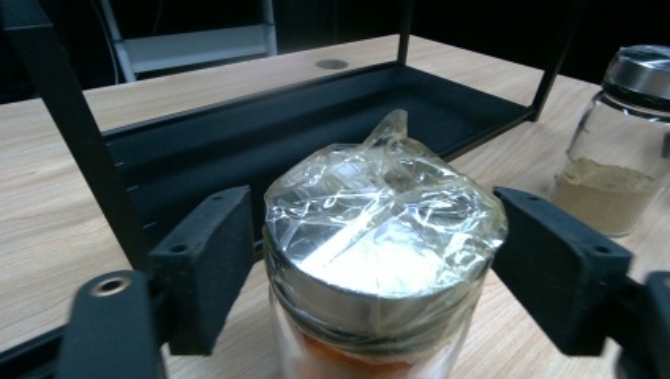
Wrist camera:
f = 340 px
- the spot at pixel [594, 319] camera distance: 6.7 cm
- camera-to-spot at pixel [610, 229] distance: 23.9 cm
- extra camera distance the spot at pixel [465, 161] compared to the spot at pixel [504, 360]: 14.2 cm
- sensor-to-spot at pixel [542, 280] distance: 7.5 cm
